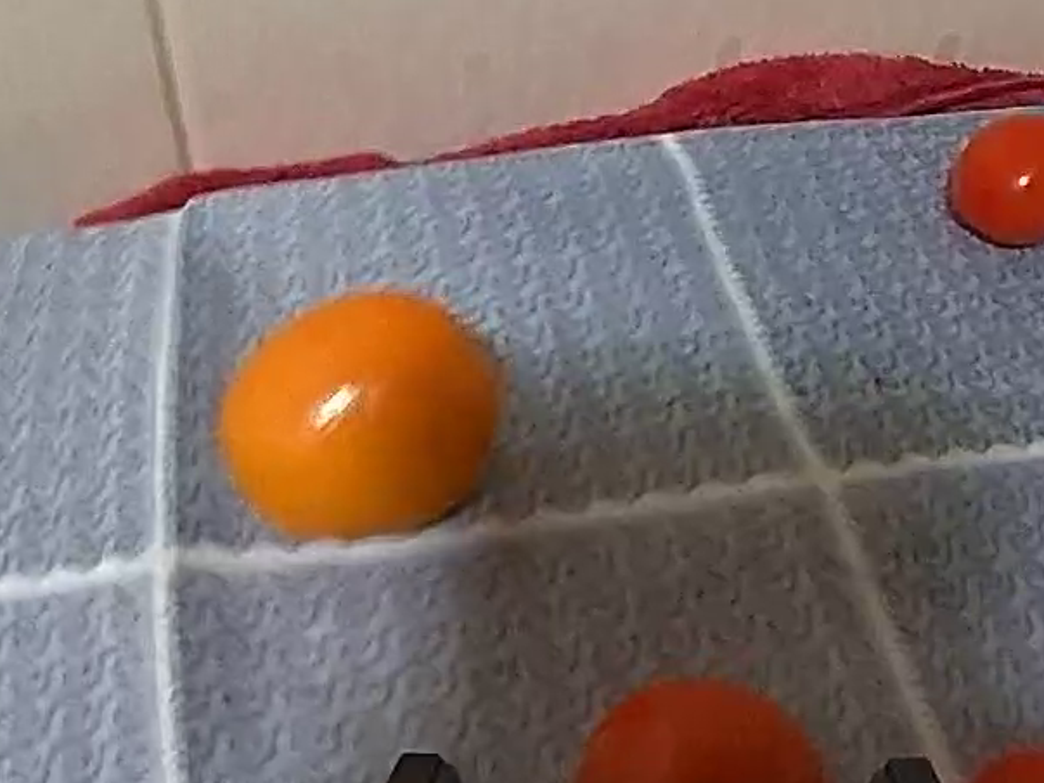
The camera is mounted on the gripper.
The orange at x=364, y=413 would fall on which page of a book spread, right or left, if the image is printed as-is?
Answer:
Left.
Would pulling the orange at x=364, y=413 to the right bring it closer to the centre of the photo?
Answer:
Yes.
